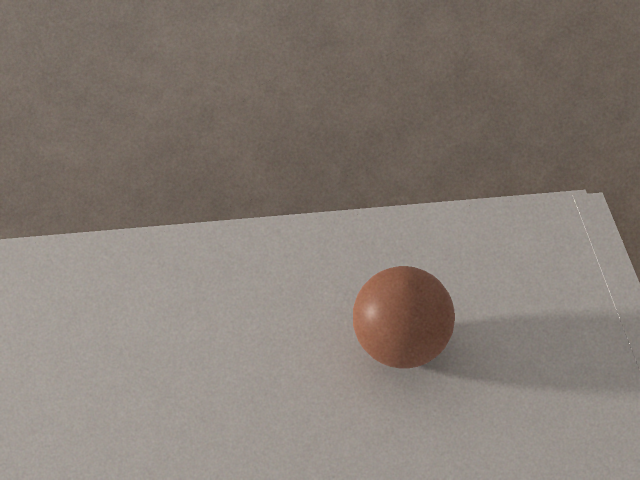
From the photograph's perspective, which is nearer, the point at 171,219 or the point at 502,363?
the point at 502,363

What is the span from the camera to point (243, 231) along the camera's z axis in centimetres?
53.3

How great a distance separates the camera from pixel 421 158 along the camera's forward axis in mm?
1123

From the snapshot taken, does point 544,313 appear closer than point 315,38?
Yes

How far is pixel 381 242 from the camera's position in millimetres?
526

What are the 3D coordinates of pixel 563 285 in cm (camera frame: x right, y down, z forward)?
(11.1, 2.1, 50.6)

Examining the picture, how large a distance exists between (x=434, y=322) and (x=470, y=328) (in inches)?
1.82

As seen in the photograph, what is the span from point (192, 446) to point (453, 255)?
15.4 centimetres

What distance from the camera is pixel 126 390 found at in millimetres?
468

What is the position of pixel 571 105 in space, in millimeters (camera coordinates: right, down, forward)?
(259, -139, 1148)

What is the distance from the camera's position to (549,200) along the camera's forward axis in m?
0.544

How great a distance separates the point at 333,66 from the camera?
39.37 inches

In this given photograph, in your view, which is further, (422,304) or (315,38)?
(315,38)

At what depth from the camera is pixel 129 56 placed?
916 mm

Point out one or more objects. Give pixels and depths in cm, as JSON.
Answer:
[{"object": "ball", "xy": [403, 317], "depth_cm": 44.5}]

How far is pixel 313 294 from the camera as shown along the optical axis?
50.4 cm

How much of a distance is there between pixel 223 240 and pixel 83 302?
72 mm

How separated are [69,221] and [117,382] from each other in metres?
0.568
